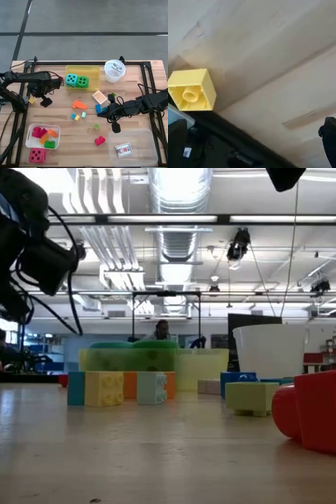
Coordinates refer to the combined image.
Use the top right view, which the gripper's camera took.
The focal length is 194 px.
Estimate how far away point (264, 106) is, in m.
0.190
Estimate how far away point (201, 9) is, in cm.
12.8
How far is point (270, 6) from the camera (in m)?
0.121
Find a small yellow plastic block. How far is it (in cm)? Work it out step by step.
Pixel: (192, 90)
Edges: (168, 91), (214, 89)
Span in pixels = √((214 − 168)² + (91 − 89)²) = 46 px
Actual span ≈ 3.9 cm
Depth = focal length × actual span / span in pixels = 194 × 3.9 / 46 = 16.4 cm
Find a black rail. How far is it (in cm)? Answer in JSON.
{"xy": [239, 141], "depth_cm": 21.4}
